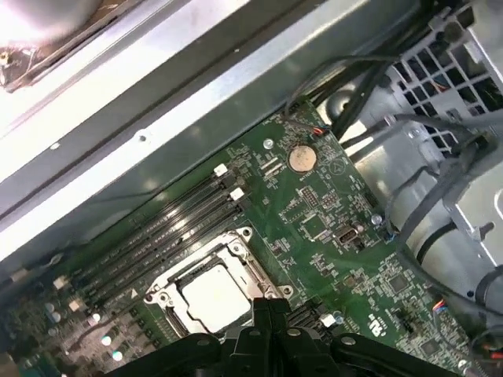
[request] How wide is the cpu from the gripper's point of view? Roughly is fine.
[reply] Best guess: 0.04 m.
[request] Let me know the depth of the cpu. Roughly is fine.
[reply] About 0.24 m.
